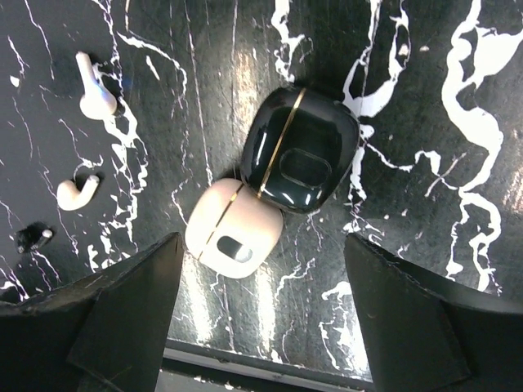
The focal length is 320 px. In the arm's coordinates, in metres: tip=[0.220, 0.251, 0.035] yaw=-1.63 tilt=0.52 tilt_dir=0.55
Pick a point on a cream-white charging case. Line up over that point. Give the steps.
Cream-white charging case: pixel (233, 232)
Spot straight below the gripper: (265, 234)
Gap right in the picture: about -0.015 m
Gap up in the picture: about 0.001 m
Picture right, in the arm's axes = (cos(yaw), sin(yaw)) = (cos(-1.63), sin(-1.63)) = (-0.059, -0.998)
Picture up, in the arm's axes = (-sin(yaw), cos(yaw)) = (0.998, -0.059)
Move = gap right * picture right + gap up * picture up = -0.015 * (-0.059, -0.998) + 0.001 * (0.998, -0.059) = (0.002, 0.015) m
Target = tip + move = (0.220, 0.251) + (0.002, 0.015) = (0.222, 0.266) m
Length of the move = sqrt(0.002^2 + 0.015^2) = 0.015 m
Lined up before the move (within 0.02 m)? 0.015 < 0.02, so yes
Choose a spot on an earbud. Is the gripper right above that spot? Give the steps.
Earbud: pixel (71, 199)
Spot straight below the gripper: (265, 234)
Gap right in the picture: about -0.129 m
Gap up in the picture: about -0.003 m
Picture right, in the arm's axes = (cos(yaw), sin(yaw)) = (cos(-1.63), sin(-1.63)) = (-0.059, -0.998)
Picture up, in the arm's axes = (-sin(yaw), cos(yaw)) = (0.998, -0.059)
Move = gap right * picture right + gap up * picture up = -0.129 * (-0.059, -0.998) + (-0.003) * (0.998, -0.059) = (0.005, 0.129) m
Target = tip + move = (0.220, 0.251) + (0.005, 0.129) = (0.225, 0.380) m
Length of the move = sqrt(0.005^2 + 0.129^2) = 0.129 m
Lined up (within 0.02 m)? 0.129 >= 0.02, so no
